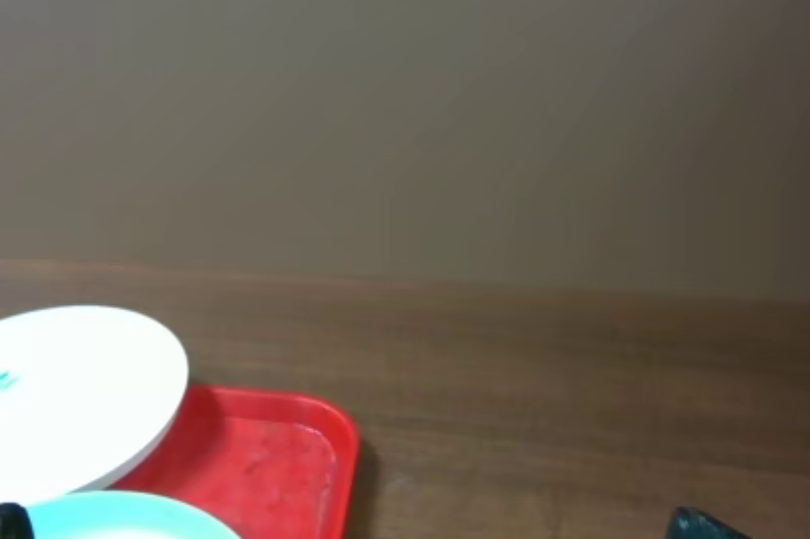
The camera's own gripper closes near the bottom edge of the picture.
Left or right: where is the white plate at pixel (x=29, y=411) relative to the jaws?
left
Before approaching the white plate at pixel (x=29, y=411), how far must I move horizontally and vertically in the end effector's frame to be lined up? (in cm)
left: 20.5, down: 16.7
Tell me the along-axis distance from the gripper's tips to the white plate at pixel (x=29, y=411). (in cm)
27.4
